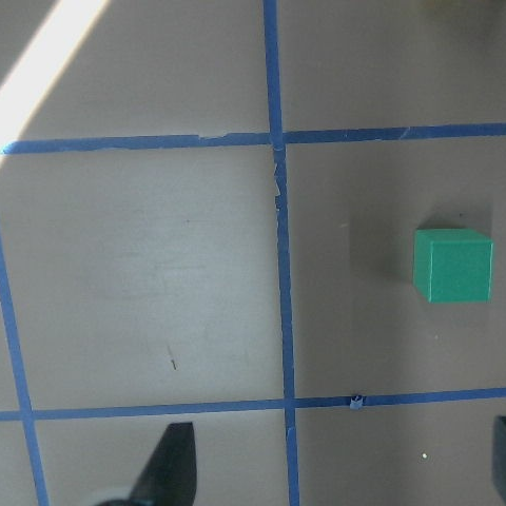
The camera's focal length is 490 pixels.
In this wrist-cam shot, is the green block seen at (452, 257) right of the fingers? Answer yes or no.
Yes

What is the distance between the camera and the green block seen at (452, 257)?
Approximately 384 mm

Please report the up or down distance, in the wrist camera image, between the gripper's pointing line and the green block seen at (452, 257).
Up 31 mm

